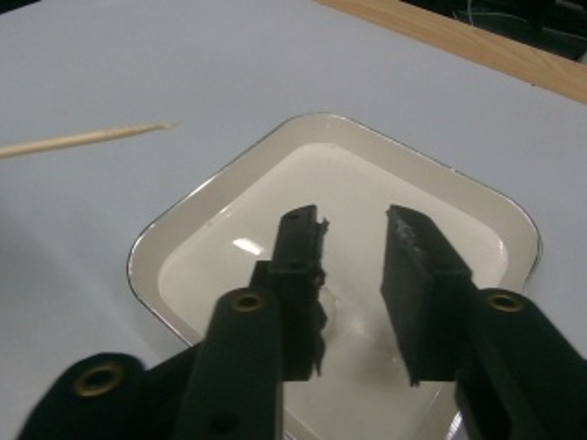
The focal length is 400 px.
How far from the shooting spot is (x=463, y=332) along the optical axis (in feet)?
0.246

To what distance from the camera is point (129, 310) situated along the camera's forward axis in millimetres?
183

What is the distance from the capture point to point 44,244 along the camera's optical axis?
20.7 cm

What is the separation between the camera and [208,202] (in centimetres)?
20.7

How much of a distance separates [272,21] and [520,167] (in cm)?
23.9

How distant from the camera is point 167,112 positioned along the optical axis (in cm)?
27.1

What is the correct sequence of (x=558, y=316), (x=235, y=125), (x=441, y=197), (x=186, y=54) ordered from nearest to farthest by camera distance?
(x=558, y=316)
(x=441, y=197)
(x=235, y=125)
(x=186, y=54)

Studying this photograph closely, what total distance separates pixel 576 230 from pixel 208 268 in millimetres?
192

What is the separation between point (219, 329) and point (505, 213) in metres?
0.174

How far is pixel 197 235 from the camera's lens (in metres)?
0.205

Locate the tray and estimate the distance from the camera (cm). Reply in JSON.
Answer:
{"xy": [514, 220], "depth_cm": 19.0}

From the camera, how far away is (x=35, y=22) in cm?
35.2

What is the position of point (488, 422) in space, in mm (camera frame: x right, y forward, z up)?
(31, 62, -32)

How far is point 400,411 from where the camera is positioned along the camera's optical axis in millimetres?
151

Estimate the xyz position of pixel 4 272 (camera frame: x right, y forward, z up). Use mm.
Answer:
(-139, 197, -25)

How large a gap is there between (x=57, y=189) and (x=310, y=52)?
206mm

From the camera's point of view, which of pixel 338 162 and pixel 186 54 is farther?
pixel 186 54

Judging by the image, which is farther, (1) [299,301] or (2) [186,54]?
(2) [186,54]
